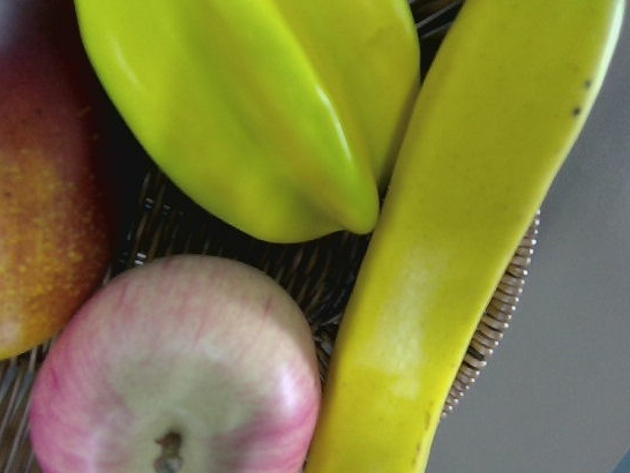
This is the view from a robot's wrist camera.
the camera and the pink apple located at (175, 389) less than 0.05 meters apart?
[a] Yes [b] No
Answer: b
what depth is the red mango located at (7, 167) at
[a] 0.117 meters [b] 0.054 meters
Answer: a
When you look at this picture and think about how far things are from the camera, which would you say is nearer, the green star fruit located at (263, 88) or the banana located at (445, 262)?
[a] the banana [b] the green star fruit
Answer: b
